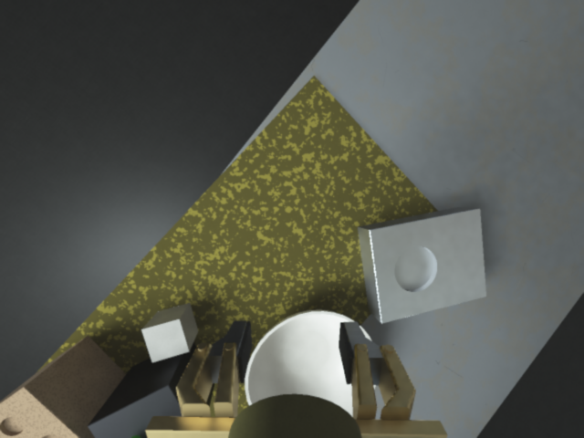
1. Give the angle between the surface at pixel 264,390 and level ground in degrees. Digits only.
51
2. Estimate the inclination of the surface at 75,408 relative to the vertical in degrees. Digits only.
0
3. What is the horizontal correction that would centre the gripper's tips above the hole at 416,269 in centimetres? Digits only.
15.6
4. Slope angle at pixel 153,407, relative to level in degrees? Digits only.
0
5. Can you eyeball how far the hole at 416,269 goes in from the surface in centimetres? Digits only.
0.6
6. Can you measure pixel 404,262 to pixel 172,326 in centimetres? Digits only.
25.7
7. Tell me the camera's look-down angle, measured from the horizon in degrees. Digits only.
80
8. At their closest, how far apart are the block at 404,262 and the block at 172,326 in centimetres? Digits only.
20.7
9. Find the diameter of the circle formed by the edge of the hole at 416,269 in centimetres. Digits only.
5.4
